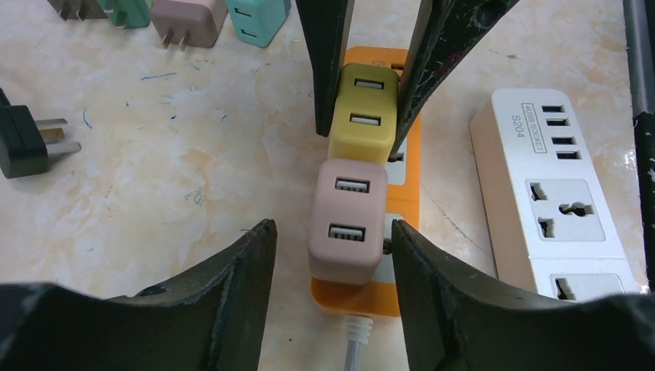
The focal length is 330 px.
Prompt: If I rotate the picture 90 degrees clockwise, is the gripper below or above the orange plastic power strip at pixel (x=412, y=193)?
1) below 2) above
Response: 2

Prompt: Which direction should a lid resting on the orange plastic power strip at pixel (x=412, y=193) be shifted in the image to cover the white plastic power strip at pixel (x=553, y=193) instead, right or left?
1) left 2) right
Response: 2

